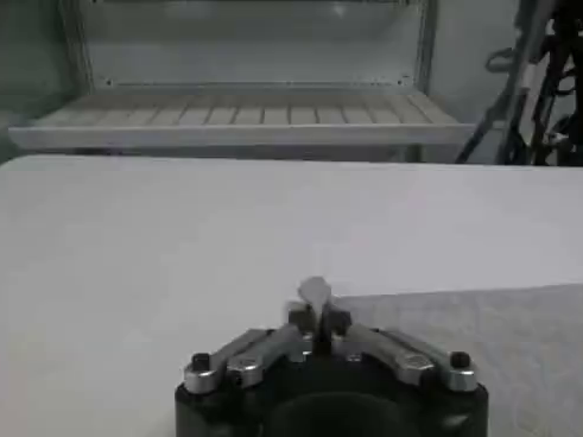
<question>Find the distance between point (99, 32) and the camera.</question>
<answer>Estimated at 101.3 centimetres.</answer>
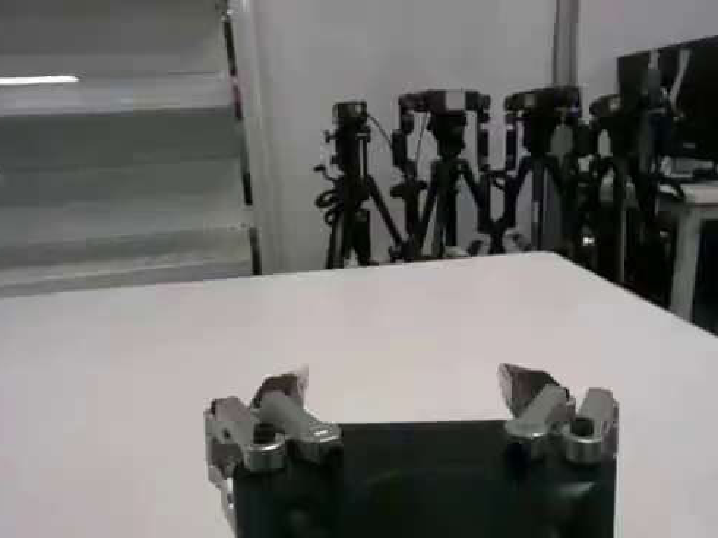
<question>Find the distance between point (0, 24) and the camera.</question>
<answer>Estimated at 129.4 centimetres.</answer>
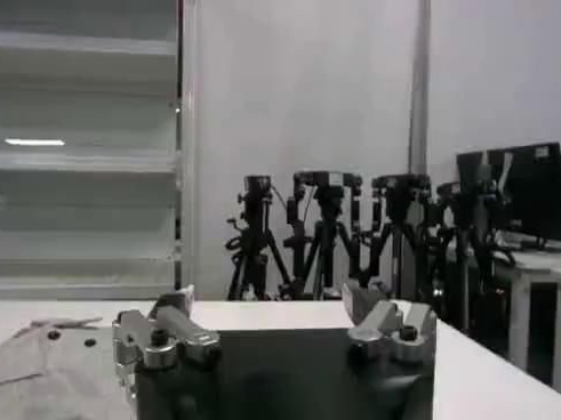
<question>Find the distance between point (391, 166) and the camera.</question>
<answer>Estimated at 186.2 centimetres.</answer>
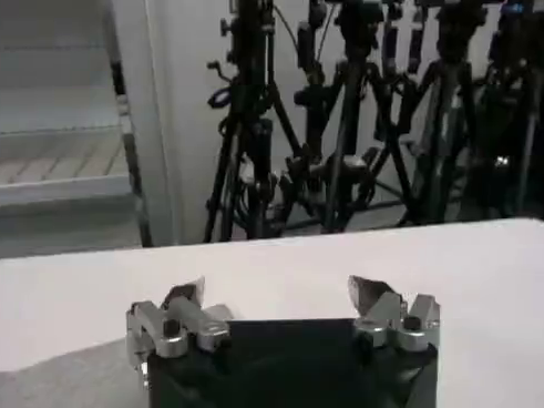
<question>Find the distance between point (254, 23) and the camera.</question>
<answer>Estimated at 70.0 centimetres.</answer>
